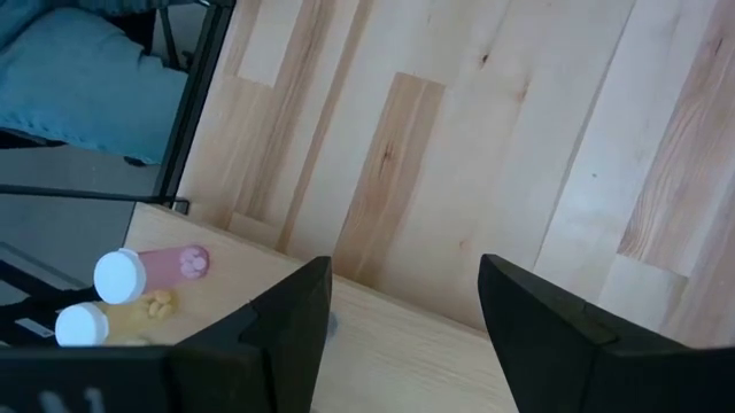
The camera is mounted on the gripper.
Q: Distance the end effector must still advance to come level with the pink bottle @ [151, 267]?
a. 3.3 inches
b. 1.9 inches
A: a.
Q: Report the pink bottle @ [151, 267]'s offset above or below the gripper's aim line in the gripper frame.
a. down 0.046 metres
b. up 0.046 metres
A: a.
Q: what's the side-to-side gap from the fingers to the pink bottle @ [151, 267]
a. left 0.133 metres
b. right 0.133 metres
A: a.
